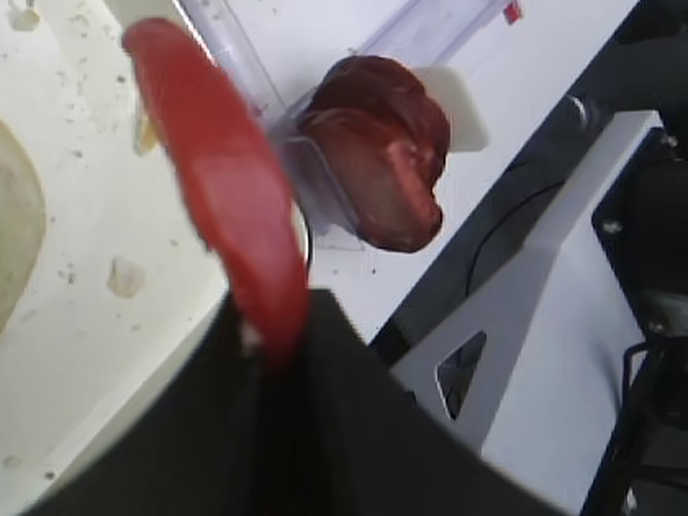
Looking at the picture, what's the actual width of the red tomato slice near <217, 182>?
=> My estimate is 0.5 inches.
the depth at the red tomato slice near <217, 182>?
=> It's roughly 3.7 inches from the lens.
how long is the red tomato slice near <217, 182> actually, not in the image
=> I'd put the red tomato slice near <217, 182> at 1.8 inches.
